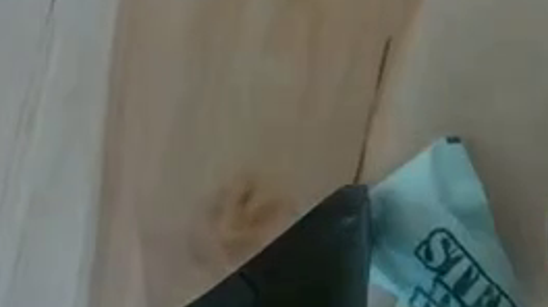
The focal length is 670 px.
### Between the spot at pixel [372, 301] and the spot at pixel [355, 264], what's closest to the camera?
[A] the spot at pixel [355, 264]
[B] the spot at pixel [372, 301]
[A] the spot at pixel [355, 264]

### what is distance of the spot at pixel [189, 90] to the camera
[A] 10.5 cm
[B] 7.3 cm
[A] 10.5 cm

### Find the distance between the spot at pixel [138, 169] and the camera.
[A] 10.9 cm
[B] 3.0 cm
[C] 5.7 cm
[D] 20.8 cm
[A] 10.9 cm

